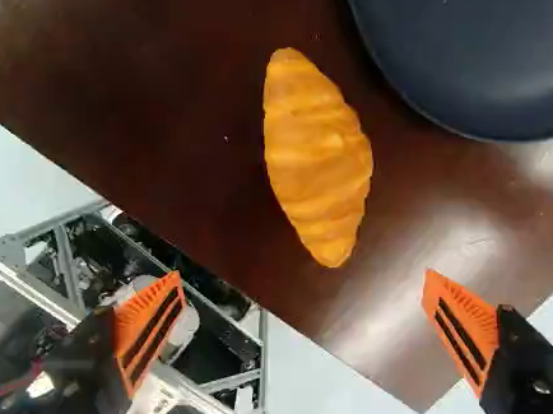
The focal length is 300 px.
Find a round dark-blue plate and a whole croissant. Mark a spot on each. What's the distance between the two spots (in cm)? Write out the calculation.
Round dark-blue plate: at (516, 7), depth ≈ 20.7 cm
Whole croissant: at (317, 157), depth ≈ 17.9 cm
Offset across the image ≈ 17.9 cm
Depth offset = 20.7 − 17.9 = 2.8 cm
Total distance = √(offset across the image² + depth offset²) = √(17.9² + 2.8²) = 18.1 cm
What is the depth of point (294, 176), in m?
0.184
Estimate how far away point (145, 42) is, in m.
0.194
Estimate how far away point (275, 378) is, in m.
1.200
